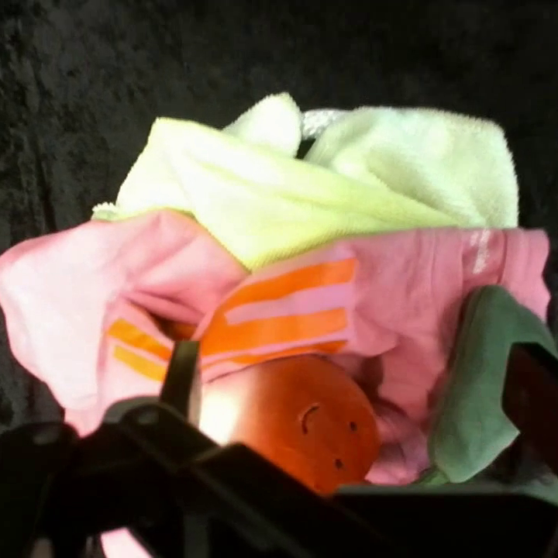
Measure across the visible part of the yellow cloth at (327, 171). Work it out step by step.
Physical size ≈ 20.4 cm
Endpoints: (93, 211), (505, 142)
Size in the image = √((505 - 93)² + (211 - 142)²) = 418 px
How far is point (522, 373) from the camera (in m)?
0.152
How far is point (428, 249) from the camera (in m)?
0.228
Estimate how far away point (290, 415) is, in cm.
20.3
